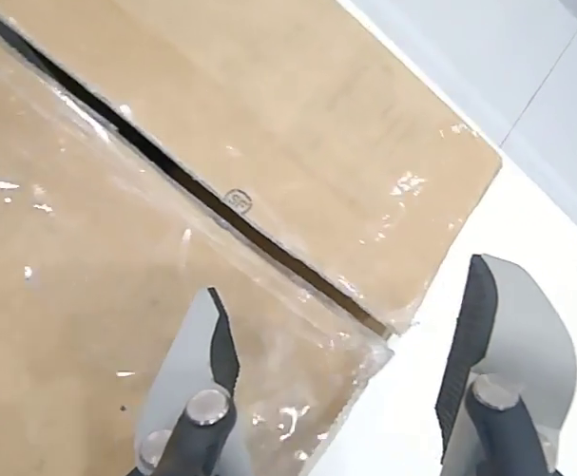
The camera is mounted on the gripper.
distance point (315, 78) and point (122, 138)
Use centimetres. About 8.1 cm apart.
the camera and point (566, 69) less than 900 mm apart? Nope
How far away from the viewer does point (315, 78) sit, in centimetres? Its depth is about 20.0 cm.
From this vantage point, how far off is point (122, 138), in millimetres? I'd say 169 mm.
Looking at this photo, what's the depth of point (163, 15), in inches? That's 7.4 in.
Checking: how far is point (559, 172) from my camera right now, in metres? Looks like 1.235 m.
